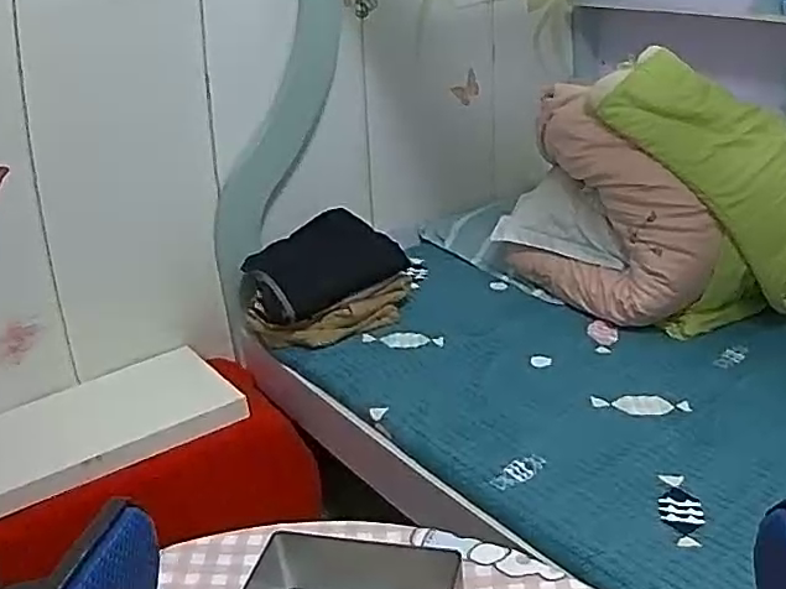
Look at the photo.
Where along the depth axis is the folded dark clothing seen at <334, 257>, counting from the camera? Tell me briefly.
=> About 62.1in from the camera.
